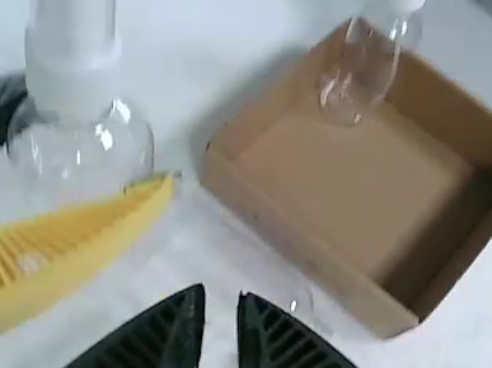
> how far away is the cardboard box from the camera in this shot
In cm, please. Tell me briefly.
Looking through the camera, the cardboard box is about 39.2 centimetres away.
> To pick up the cardboard box, how wide is it across, in cm? Tell me briefly.
To fit around the cardboard box, the fingers should spread 17.0 centimetres.
